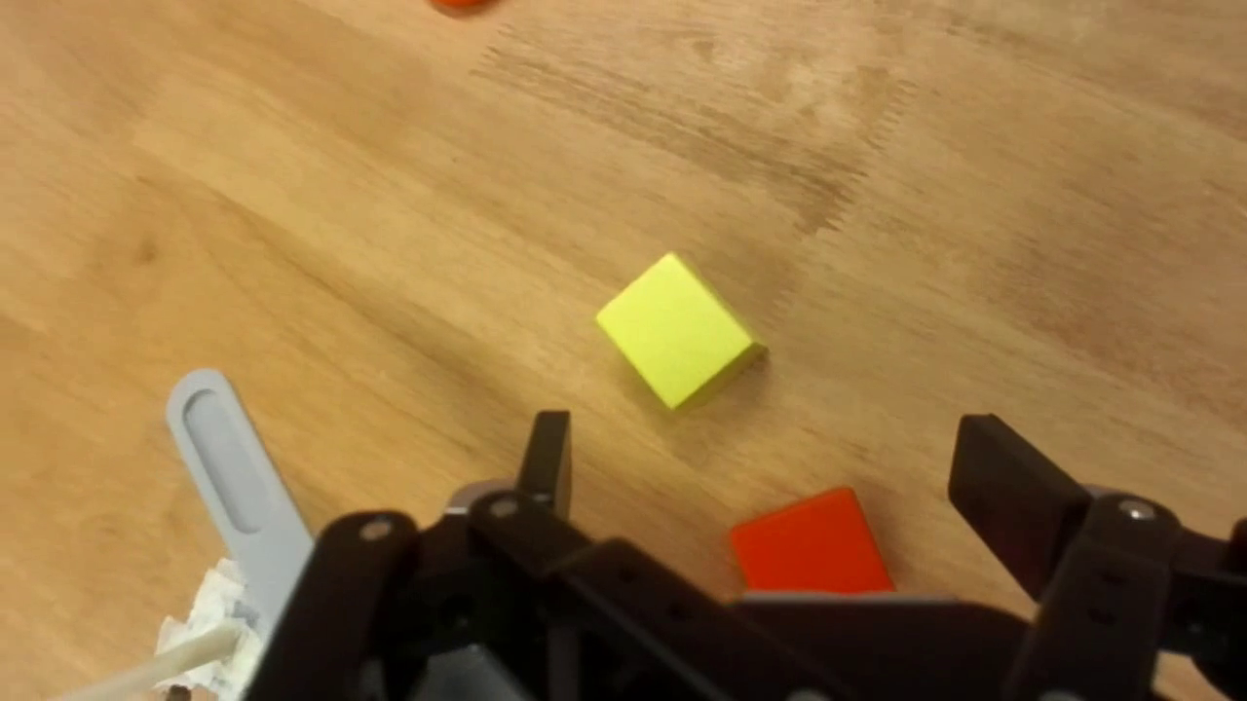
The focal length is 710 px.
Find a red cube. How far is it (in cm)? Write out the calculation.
Location: (814, 545)
Edges: (745, 583), (873, 534)
Span in the image = √((873 - 745)² + (583 - 534)²) = 137 px
Actual span ≈ 3.3 cm
Depth = focal length × actual span / span in the image = 710 × 3.3 / 137 = 17.1 cm
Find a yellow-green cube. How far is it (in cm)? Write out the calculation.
Location: (676, 332)
Edges: (634, 279), (719, 381)
Span in the image = √((719 - 634)² + (381 - 279)²) = 133 px
Actual span ≈ 3.6 cm
Depth = focal length × actual span / span in the image = 710 × 3.6 / 133 = 19.2 cm
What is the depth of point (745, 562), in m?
0.176
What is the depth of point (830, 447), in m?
0.204
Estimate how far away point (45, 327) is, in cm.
25.9
